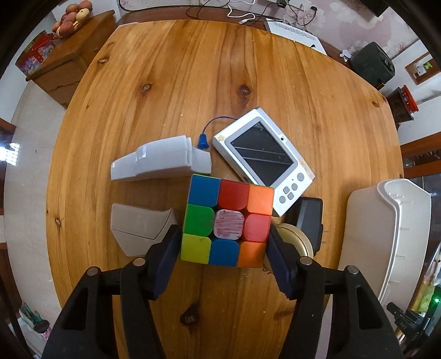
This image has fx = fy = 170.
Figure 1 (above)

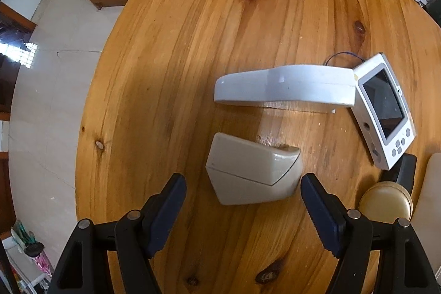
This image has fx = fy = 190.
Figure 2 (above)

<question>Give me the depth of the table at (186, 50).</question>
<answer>Its depth is about 0.136 metres.</answer>
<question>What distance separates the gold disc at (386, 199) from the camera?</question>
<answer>Maybe 0.111 metres.</answer>
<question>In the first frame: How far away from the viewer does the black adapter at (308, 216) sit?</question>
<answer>It's about 0.141 metres away.</answer>
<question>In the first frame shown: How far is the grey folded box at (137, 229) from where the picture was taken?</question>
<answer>The depth is 0.120 metres.</answer>
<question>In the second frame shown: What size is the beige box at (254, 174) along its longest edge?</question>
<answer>My estimate is 0.059 metres.</answer>
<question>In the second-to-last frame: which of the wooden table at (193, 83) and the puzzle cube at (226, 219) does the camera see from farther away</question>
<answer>Probably the wooden table.</answer>
